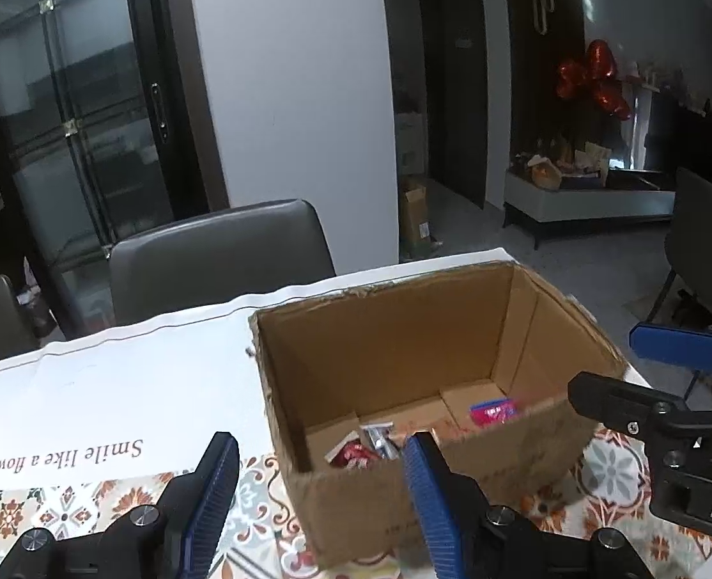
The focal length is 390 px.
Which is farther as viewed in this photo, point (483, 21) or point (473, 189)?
point (473, 189)

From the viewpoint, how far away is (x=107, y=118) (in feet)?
3.443

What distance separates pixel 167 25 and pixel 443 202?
2.362 metres

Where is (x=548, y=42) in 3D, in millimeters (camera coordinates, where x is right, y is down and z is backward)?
(1211, -1567, -1881)

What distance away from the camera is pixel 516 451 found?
0.687 feet

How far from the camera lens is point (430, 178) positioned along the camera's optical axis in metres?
3.516

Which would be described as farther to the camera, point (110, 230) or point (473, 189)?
point (473, 189)

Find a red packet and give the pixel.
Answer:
[351,455]

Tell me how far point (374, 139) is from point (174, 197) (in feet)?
2.359

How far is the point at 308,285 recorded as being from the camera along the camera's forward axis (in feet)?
1.957

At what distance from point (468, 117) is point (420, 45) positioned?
90.3 centimetres

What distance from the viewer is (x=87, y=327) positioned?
56.25 inches

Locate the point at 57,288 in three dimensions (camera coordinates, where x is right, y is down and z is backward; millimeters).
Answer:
(-1181, -46, -1240)

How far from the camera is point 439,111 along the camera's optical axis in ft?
10.183

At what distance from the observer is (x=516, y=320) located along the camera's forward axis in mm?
341

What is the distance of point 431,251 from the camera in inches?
63.90

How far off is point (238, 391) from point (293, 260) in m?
0.267

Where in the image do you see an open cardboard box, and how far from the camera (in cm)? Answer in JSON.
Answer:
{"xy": [391, 348], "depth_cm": 33.2}
